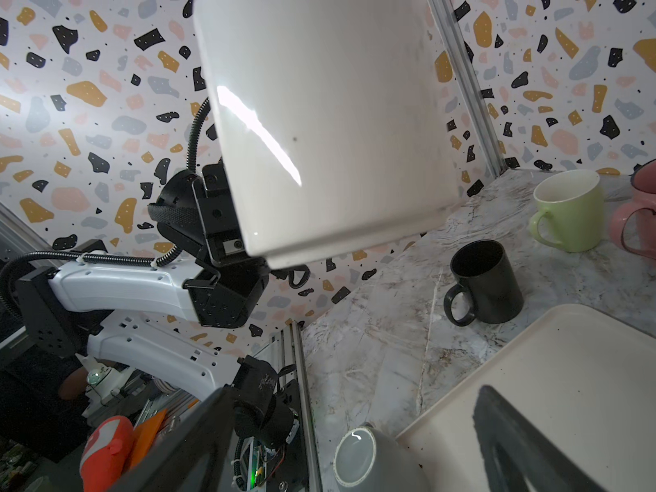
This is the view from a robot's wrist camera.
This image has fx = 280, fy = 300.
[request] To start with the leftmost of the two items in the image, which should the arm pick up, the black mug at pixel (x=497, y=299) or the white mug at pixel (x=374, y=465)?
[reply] The white mug.
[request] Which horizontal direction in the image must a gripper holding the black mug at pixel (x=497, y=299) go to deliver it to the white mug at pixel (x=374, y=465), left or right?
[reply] Left.
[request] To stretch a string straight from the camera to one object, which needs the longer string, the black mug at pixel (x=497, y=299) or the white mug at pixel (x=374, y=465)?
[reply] The black mug.
